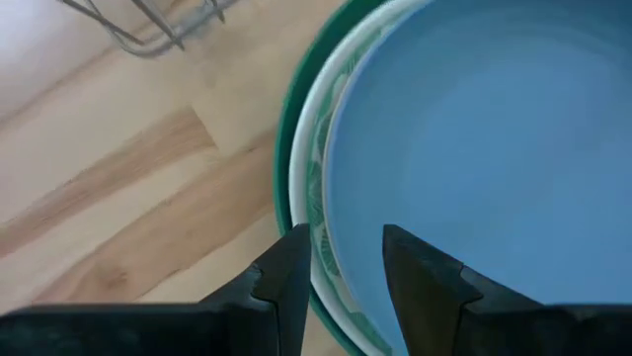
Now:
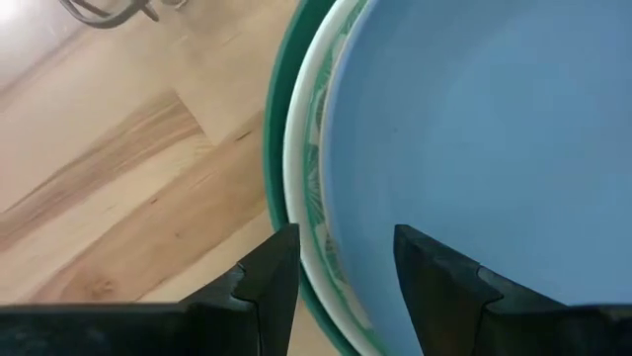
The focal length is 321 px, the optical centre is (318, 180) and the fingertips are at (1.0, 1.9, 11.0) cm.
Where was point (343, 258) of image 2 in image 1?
[336, 254]
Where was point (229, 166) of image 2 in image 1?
[239, 175]
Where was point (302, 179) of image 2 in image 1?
[305, 189]
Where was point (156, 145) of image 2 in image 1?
[171, 155]
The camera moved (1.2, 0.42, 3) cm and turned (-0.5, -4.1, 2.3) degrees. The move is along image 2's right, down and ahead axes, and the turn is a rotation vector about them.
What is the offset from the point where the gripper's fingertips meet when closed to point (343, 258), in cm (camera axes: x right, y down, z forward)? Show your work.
Same point in image 1: (336, 254)
Lens distortion: small
Without the rotation = (336, 254) rotated by (0.5, 4.1, -2.3) degrees = (362, 250)
Shift in x = 362 - 343 = 19 px
Pixels from centre = 362 - 318 = 44 px
Depth = (focal length * move right - pixels from centre * move ahead) / shift = (321 * 1.2 - 44 * 3) / 19 = (385.2 - 132) / 19 = 253.2 / 19 = 13.3 cm
Right of the camera = (x - centre x) * depth / focal length = (343 - 318) * 13.3 / 321 = 1.0 cm
Down from the camera = (y - centre y) * depth / focal length = (258 - 180) * 13.3 / 321 = 3.2 cm
From the fingertips = (right, down, depth) - fingertips = (1.0, 3.2, 13.3) - (1.0, 1.9, 11.0) = (0.0, 1.3, 2.3) cm
Between the fingers? no
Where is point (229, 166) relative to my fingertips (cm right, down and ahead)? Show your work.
Same point in image 1: (239, 175)
Lens distortion: small
Without the rotation = (239, 175) rotated by (0.5, 4.1, -2.3) degrees = (263, 175)
Shift in x = 263 - 229 = 34 px
Pixels from centre = 263 - 318 = -55 px
Depth = (focal length * move right - pixels from centre * move ahead) / shift = (321 * 1.2 - (-55) * 3) / 34 = (385.2 - (-165)) / 34 = 550.2 / 34 = 16.2 cm
Right of the camera = (x - centre x) * depth / focal length = (229 - 318) * 16.2 / 321 = -4.5 cm
Down from the camera = (y - centre y) * depth / focal length = (166 - 180) * 16.2 / 321 = -0.7 cm
From the fingertips = (right, down, depth) - fingertips = (-4.5, -0.7, 16.2) - (1.0, 1.9, 11.0) = (-5.5, -2.6, 5.2) cm
Between the fingers? no
